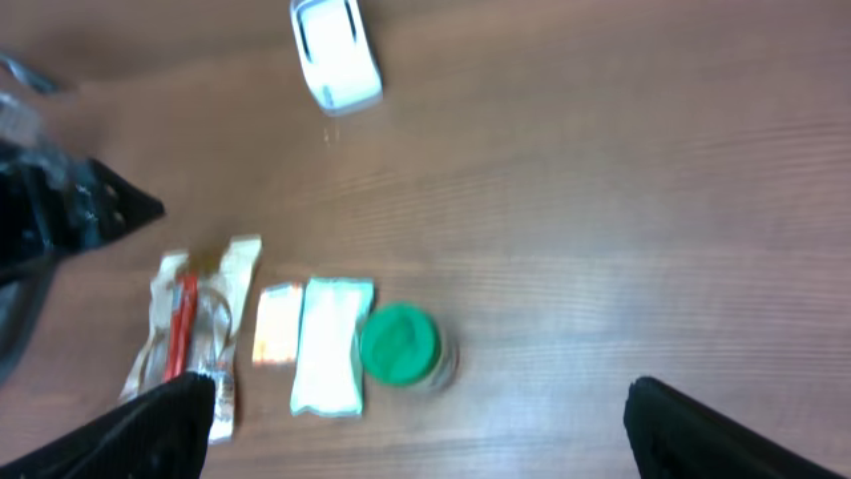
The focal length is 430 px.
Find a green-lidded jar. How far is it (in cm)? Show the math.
Position in the image: (408, 353)
Endpoints: (402, 386), (416, 306)
Span in the image = √((416 − 402)² + (386 − 306)²) = 81 px
Actual span ≈ 6.3 cm
Depth = focal length × actual span / span in the image = 430 × 6.3 / 81 = 33.4 cm
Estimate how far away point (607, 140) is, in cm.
44.7
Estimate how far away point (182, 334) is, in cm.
47.4
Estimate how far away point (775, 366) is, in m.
0.33
